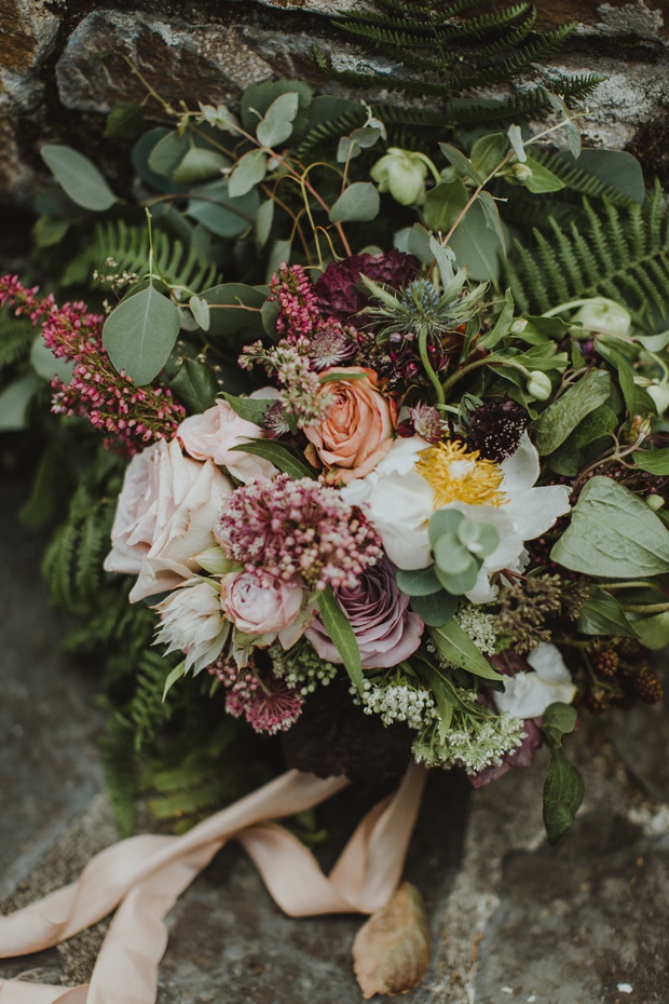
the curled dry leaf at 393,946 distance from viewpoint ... 63.6 centimetres.
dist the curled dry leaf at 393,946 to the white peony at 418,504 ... 27.7 centimetres.
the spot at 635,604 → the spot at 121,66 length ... 41.2 centimetres.
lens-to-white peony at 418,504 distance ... 51.5 centimetres.
